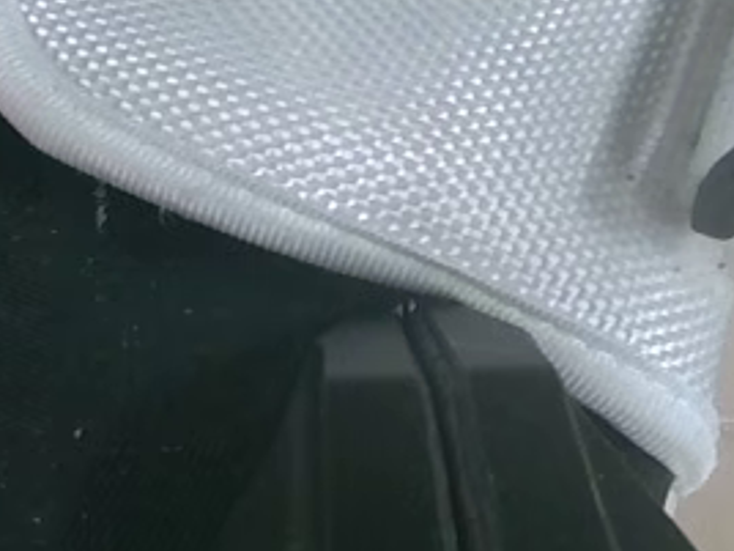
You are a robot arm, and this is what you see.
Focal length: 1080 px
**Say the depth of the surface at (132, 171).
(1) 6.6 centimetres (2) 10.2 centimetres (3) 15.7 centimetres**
2

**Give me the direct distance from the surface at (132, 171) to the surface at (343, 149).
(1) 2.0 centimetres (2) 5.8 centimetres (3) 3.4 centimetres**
1

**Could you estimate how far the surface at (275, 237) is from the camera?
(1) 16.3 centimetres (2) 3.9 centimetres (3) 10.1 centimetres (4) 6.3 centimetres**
3

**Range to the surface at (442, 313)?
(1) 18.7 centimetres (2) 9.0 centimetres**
2

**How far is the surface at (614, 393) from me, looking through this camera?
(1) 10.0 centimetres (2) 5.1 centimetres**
1

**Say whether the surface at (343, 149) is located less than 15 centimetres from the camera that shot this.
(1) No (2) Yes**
2

